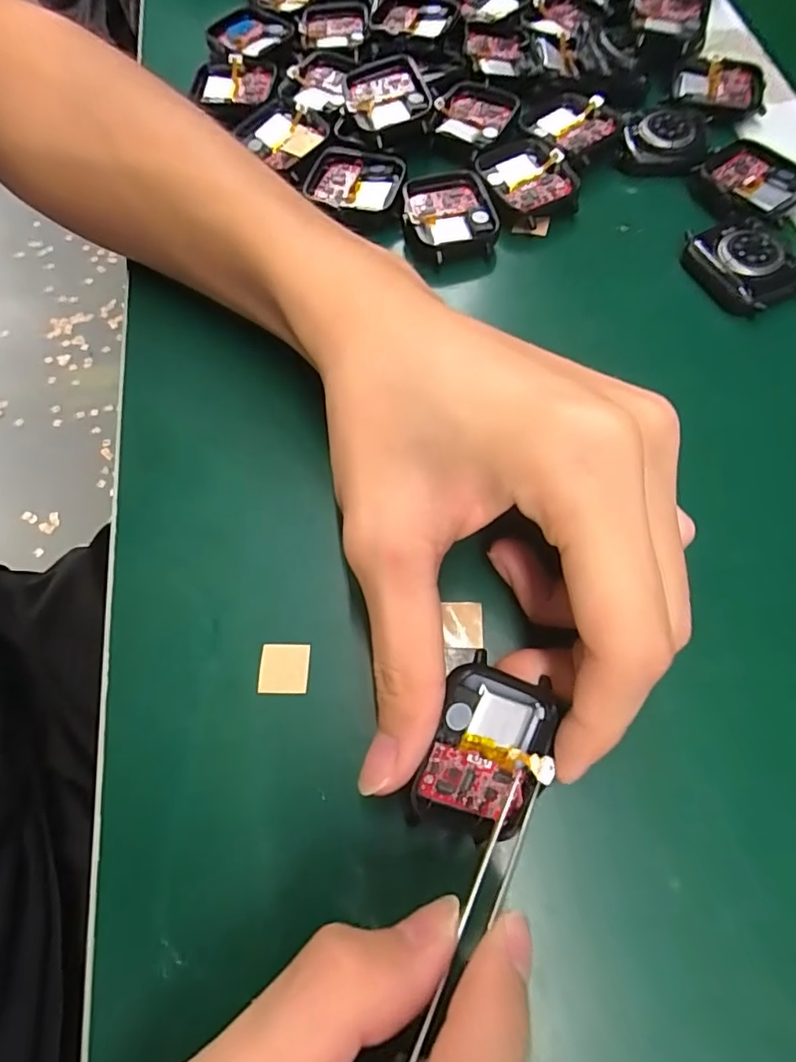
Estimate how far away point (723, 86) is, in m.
0.27
